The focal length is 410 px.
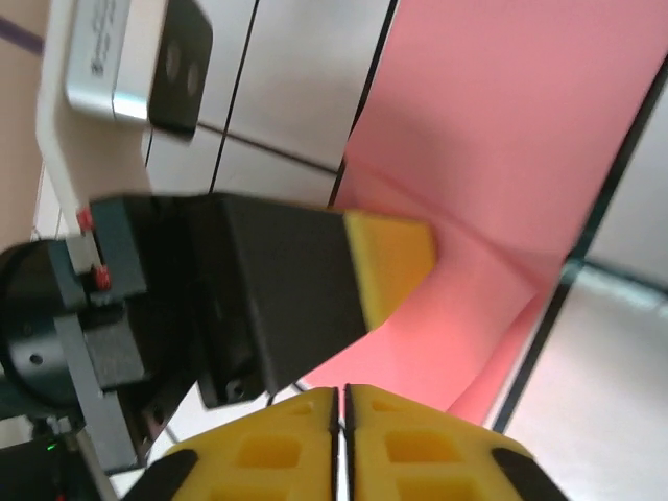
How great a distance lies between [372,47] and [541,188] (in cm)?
9.4

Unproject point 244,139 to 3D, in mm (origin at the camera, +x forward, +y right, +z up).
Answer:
(232, -50, 65)

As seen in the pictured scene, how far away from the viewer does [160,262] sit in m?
0.105

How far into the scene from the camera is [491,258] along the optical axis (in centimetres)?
13.6

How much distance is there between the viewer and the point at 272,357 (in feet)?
0.387

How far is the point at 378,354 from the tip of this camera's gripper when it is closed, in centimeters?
7.4

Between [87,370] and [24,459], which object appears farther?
[24,459]

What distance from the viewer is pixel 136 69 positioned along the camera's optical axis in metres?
0.109

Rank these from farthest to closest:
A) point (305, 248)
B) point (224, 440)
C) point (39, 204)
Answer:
point (39, 204) → point (305, 248) → point (224, 440)

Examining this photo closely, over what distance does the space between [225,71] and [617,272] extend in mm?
228

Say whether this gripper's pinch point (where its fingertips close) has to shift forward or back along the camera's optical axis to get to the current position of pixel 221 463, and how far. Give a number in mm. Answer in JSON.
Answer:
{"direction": "back", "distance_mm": 32}

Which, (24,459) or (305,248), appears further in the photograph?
(24,459)

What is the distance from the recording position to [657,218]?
0.107 m

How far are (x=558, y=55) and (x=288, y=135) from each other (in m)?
0.123

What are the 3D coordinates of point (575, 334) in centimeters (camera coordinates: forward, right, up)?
(11.9, 7.0, -2.3)

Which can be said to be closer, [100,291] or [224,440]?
[224,440]

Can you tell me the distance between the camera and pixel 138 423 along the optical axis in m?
0.101

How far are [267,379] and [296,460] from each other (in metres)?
0.059

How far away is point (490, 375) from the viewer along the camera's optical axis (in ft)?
0.443

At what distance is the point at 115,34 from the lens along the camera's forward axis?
10.7 centimetres

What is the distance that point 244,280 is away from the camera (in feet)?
0.379

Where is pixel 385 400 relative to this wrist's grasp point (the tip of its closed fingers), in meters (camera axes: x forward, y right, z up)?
(-0.012, 0.008, 0.006)

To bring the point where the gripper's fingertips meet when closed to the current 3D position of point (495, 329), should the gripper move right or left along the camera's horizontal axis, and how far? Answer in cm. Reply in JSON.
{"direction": "right", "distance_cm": 5.1}

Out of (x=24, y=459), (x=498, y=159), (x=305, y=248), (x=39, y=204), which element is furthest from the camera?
(x=39, y=204)

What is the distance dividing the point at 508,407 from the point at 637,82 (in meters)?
0.101

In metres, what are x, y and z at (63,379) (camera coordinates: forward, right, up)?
(0.119, -0.079, -0.036)

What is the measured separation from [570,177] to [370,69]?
0.094 m
